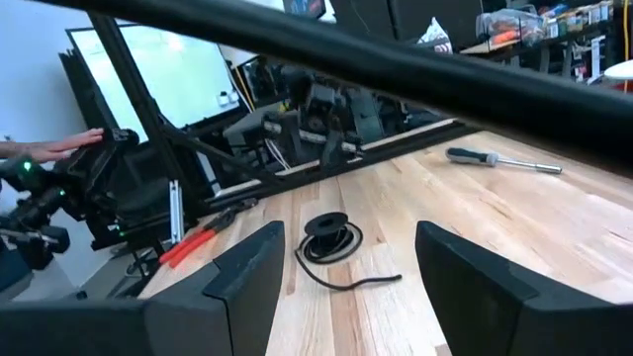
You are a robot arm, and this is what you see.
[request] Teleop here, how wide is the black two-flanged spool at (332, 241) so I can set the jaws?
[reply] Approximately 91 mm
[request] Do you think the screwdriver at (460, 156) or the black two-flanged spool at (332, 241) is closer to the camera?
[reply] The black two-flanged spool
